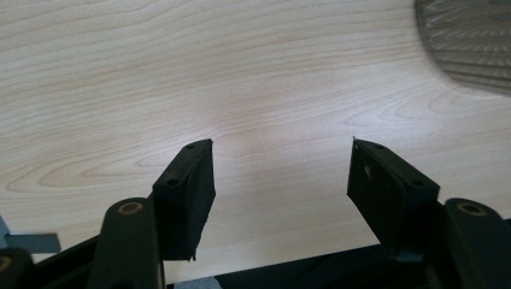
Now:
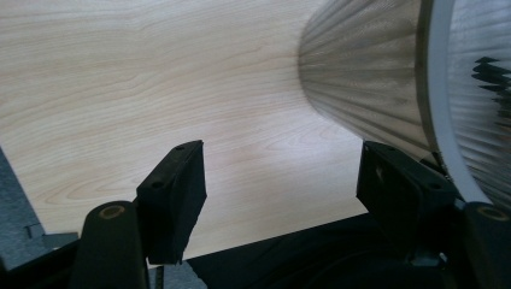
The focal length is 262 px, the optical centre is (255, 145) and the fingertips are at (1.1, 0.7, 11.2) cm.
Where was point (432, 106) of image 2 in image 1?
out of view
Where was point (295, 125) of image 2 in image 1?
[394, 88]
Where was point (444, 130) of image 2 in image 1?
out of view
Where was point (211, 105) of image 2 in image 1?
[264, 47]
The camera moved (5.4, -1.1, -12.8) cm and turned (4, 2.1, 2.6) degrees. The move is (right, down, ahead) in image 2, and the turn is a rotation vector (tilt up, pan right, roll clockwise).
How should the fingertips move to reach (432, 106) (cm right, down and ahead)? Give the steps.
Same point in image 1: out of view, so can't triangulate
Estimated depth: about 9.7 cm
Right of the camera = (x - centre x) * depth / focal length = (432 - 255) * 9.7 / 262 = 6.6 cm
Down from the camera = (y - centre y) * depth / focal length = (106 - 145) * 9.7 / 262 = -1.4 cm
From the fingertips = (right, down, depth) - fingertips = (6.6, -1.4, 9.7) - (1.1, 0.7, 11.2) = (5.5, -2.1, -1.5) cm
Would closing now pinch that exact spot? no
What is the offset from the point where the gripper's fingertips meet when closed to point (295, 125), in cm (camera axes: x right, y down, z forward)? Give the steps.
Same point in image 1: (394, 88)
Lens distortion: small
Corrected for the turn = (394, 88) rotated by (-4, -2.1, -2.6) degrees = (378, 102)
Parallax in x = 378 - 295 = 83 px
Pixels from centre = 378 - 255 = 123 px
Depth = (focal length * move right - pixels from centre * move ahead) / parallax = (262 * 5.4 - 123 * (-12.8)) / 83 = (1414.8 - (-1574.4)) / 83 = 2989.2 / 83 = 36.0 cm
Right of the camera: about 5.6 cm
Down from the camera: about -2.6 cm
From the fingertips = (right, down, depth) - fingertips = (5.6, -2.6, 36.0) - (1.1, 0.7, 11.2) = (4.5, -3.3, 24.8) cm
Would closing now pinch that exact spot? no
